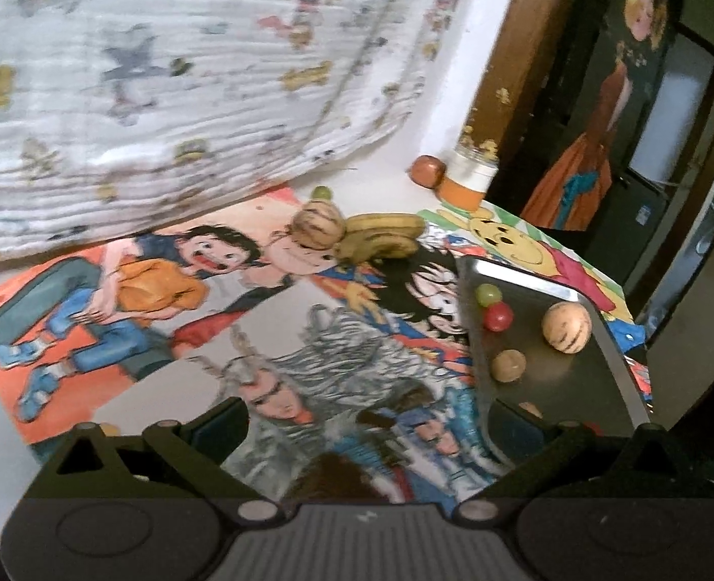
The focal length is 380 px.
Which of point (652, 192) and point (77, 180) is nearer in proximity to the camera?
point (77, 180)

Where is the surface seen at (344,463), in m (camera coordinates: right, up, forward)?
(-0.007, -0.092, 0.187)

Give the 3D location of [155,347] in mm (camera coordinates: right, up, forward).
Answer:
(-131, -35, 218)

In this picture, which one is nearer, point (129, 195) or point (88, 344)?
point (88, 344)

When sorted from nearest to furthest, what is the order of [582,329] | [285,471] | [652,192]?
[285,471] < [582,329] < [652,192]

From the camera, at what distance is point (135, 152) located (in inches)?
9.18

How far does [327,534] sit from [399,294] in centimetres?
31.0

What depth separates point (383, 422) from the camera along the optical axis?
0.22 metres

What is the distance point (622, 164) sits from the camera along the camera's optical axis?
3.877 ft

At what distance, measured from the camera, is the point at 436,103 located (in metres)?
0.67

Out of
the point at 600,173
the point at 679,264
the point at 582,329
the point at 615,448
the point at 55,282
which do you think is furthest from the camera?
the point at 679,264

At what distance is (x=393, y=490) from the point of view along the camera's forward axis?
0.582 feet

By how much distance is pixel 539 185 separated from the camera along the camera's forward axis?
940 mm

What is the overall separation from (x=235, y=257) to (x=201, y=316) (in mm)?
90

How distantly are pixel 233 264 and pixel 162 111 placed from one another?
0.15 meters

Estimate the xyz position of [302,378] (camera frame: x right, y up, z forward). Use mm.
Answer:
(-35, -56, 235)

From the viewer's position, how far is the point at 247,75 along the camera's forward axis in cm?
27.8

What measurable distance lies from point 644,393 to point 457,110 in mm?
598

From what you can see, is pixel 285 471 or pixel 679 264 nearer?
pixel 285 471

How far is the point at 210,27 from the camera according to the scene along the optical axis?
21.9 centimetres

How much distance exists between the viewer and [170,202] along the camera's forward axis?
11.46 inches

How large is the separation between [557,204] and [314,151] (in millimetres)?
936

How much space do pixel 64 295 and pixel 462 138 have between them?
2.287 feet
